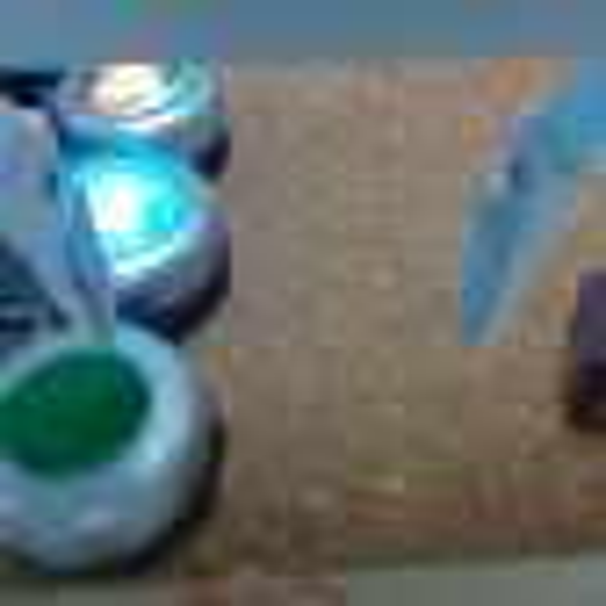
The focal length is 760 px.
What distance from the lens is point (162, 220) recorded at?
0.258 metres

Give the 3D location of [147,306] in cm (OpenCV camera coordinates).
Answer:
(-5.5, 0.1, 25.6)

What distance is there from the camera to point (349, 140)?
1.119 feet

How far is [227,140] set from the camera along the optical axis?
1.132ft

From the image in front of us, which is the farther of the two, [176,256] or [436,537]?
[176,256]

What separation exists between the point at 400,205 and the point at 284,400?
0.339 ft

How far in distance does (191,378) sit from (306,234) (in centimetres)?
10.1

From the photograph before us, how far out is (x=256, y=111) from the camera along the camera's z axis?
1.177 ft

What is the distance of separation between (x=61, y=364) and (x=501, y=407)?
13.9 centimetres

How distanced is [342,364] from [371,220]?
72 millimetres

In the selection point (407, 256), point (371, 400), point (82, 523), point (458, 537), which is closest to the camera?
point (82, 523)

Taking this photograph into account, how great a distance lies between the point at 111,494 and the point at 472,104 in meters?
0.244

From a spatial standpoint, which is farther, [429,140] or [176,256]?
[429,140]

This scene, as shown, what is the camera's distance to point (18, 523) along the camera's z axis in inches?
7.95

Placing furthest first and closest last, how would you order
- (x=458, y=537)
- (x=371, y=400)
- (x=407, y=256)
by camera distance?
(x=407, y=256), (x=371, y=400), (x=458, y=537)

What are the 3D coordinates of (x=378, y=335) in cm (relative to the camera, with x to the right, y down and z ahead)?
(2.4, 1.1, 27.1)

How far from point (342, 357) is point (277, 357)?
2.3 cm

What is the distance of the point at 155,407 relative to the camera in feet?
0.701

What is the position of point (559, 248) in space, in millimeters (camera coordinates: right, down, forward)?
(95, -21, 292)

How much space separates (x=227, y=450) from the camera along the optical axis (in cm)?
24.5

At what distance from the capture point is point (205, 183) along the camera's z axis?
0.899 ft

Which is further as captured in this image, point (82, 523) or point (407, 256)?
point (407, 256)

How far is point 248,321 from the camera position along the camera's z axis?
279mm
